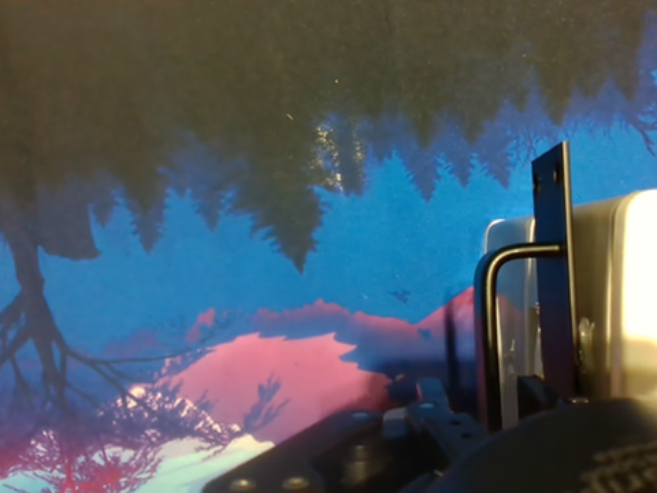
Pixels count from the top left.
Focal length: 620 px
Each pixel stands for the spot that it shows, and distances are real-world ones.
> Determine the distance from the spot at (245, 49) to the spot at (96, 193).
Around 0.124 m.
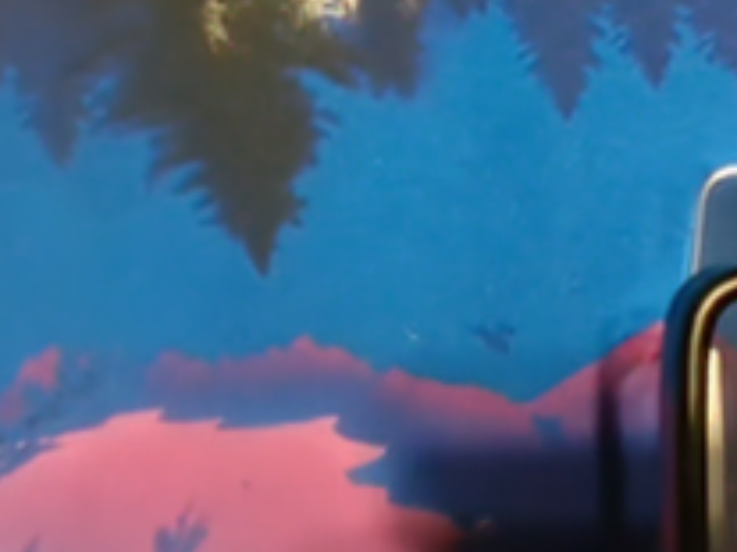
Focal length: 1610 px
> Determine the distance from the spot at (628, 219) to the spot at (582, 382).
Around 0.045 m.
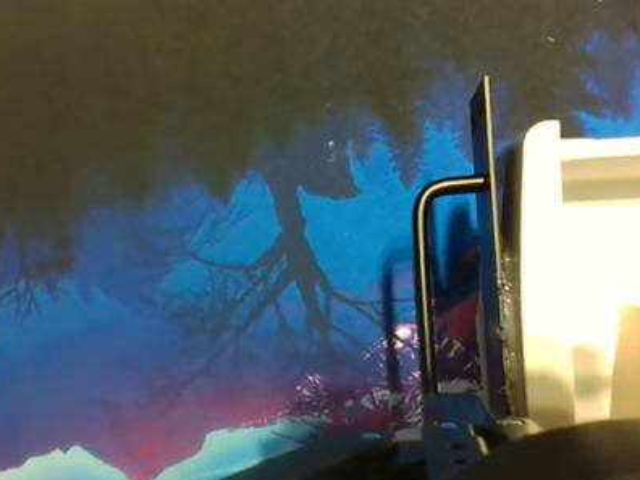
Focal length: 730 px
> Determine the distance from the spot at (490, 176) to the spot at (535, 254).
Around 0.033 m.
